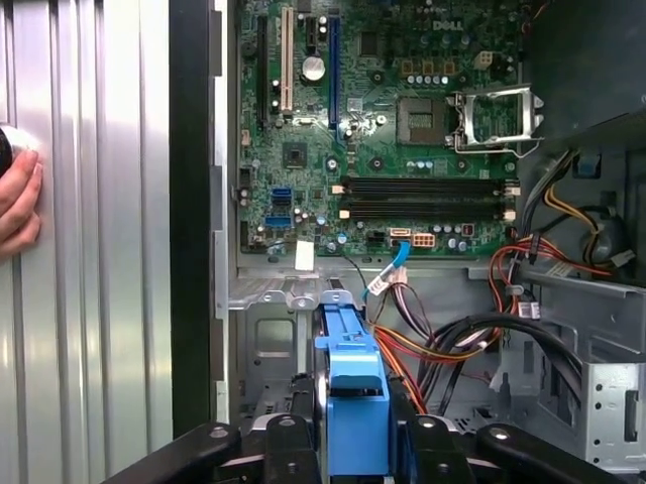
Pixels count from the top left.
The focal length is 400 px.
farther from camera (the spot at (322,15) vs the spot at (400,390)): The spot at (322,15).
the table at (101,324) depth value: 37 centimetres.
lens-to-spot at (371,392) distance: 14 centimetres.
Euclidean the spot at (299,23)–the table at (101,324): 32 centimetres.
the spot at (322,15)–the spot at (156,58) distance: 15 centimetres.
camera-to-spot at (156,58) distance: 36 centimetres.
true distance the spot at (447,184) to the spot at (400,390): 25 centimetres.
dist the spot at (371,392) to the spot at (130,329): 31 centimetres.
